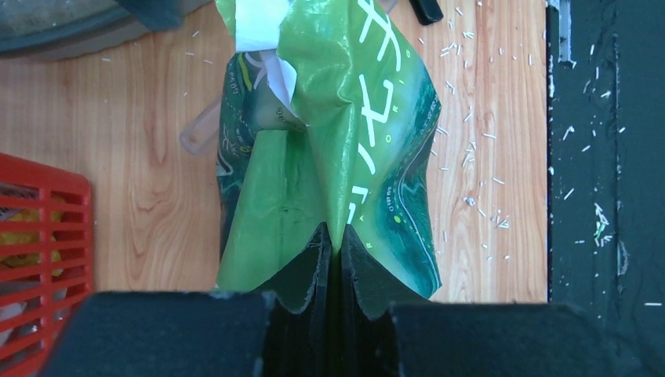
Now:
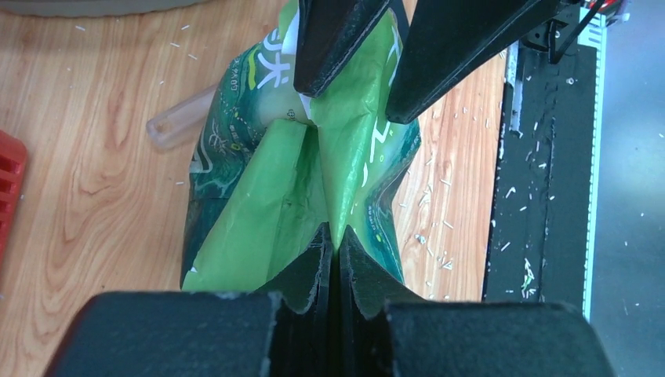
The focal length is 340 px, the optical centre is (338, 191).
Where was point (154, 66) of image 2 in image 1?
[175, 79]
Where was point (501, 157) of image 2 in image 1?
[552, 95]
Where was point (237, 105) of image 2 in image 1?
[241, 108]
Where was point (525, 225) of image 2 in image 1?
[591, 166]
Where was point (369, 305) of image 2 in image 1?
on the gripper
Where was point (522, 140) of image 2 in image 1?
[576, 70]
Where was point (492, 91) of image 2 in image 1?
[531, 21]
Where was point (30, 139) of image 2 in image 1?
[90, 170]
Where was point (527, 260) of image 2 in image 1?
[597, 205]
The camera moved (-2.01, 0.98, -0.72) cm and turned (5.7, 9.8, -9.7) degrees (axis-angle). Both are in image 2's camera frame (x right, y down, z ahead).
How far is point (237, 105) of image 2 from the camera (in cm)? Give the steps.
Same point in image 1: (241, 108)
Lens distortion: small
With the camera's turn undone = (241, 108) rotated by (-5.7, -9.8, 9.7) degrees = (191, 118)
Disparity in x = 191 - 237 = -46 px
Pixels from centre = 191 - 338 = -147 px
Depth = (focal length * move right - pixels from centre * move ahead) / disparity = (340 * (-2.01) - (-147) * (-0.72)) / (-46) = (-683.4 - 105.84) / (-46) = -789.24 / (-46) = 17.2 cm
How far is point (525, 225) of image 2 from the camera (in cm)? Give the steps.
Same point in image 1: (591, 166)
Lens distortion: small
With the camera's turn undone = (591, 166) rotated by (-5.7, -9.8, 9.7) degrees = (509, 235)
Disparity in x = 509 - 525 = -16 px
Pixels from centre = 509 - 338 = 171 px
Depth = (focal length * move right - pixels from centre * move ahead) / disparity = (340 * (-2.01) - 171 * (-0.72)) / (-16) = (-683.4 - (-123.12)) / (-16) = -560.28 / (-16) = 35.0 cm
